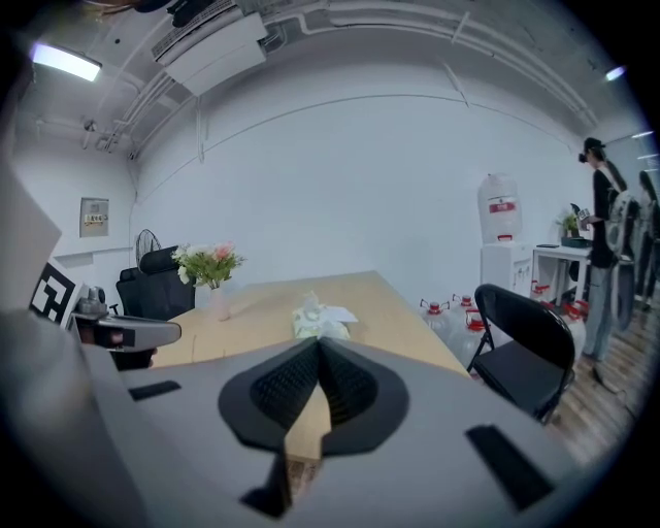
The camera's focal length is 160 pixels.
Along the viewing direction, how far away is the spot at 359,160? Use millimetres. 932
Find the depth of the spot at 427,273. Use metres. 0.944
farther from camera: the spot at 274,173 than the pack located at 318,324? yes
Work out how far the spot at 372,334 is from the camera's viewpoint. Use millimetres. 331
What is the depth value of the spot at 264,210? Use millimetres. 1081
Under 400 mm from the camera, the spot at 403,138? no
